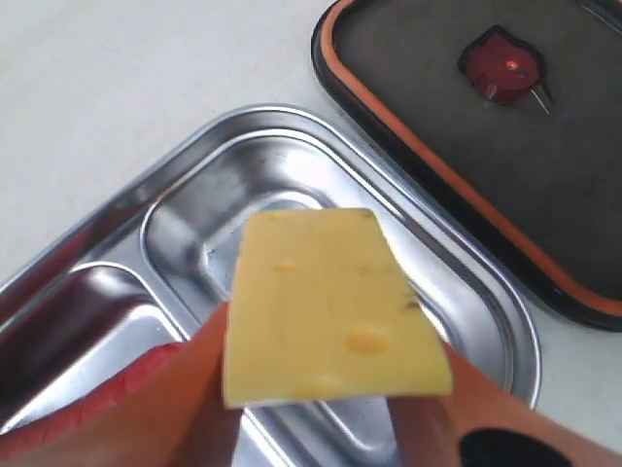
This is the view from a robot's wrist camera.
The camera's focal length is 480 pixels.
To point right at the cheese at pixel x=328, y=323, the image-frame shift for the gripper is up.
